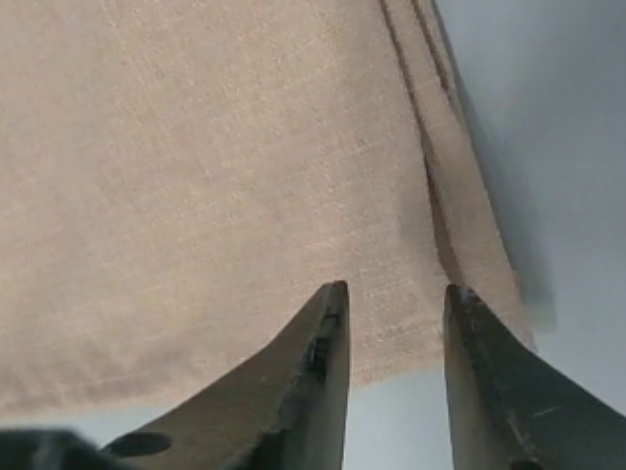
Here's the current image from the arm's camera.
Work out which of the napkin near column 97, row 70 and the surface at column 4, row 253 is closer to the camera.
The napkin near column 97, row 70 is nearer.

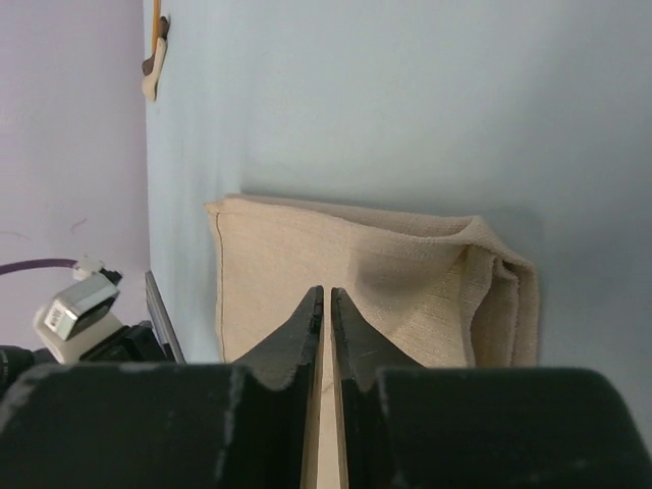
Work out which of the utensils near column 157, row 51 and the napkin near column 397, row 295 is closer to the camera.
The napkin is nearer.

